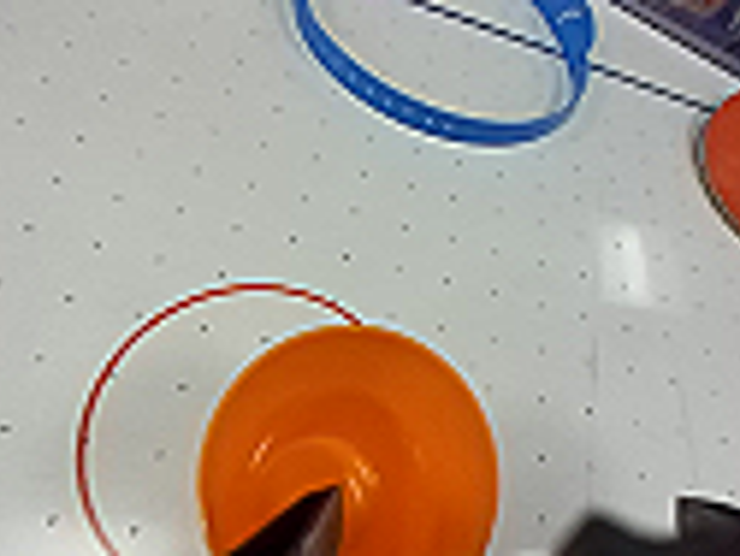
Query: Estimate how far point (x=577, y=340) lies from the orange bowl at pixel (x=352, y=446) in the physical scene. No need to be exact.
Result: About 13 centimeters.
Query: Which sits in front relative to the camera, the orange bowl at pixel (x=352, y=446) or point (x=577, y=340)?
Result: The orange bowl at pixel (x=352, y=446).
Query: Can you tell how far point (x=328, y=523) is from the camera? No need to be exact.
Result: About 11 centimeters.
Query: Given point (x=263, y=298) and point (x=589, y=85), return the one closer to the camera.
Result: Point (x=263, y=298).
